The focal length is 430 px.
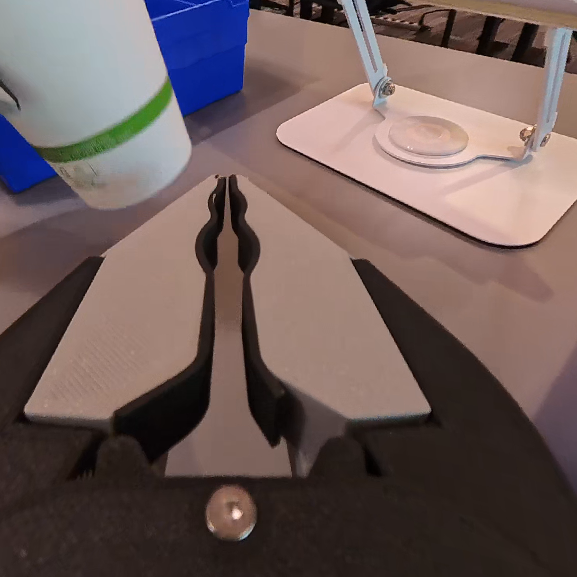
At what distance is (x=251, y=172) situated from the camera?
344 mm

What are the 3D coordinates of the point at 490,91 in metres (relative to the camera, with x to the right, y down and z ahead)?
(0.204, -0.206, 0.443)

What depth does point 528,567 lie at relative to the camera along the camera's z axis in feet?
0.182

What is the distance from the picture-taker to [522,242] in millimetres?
292

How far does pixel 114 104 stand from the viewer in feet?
0.480

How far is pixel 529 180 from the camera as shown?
336 mm

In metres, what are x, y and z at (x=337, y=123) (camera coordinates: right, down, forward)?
(0.045, -0.158, 0.391)

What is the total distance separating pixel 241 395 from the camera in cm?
22.0

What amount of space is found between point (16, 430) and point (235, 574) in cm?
3.6

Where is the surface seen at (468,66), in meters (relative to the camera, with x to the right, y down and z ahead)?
(0.202, -0.256, 0.482)

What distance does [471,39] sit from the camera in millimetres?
2502

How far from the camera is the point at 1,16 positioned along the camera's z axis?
0.355ft

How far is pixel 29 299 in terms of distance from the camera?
9.88 inches
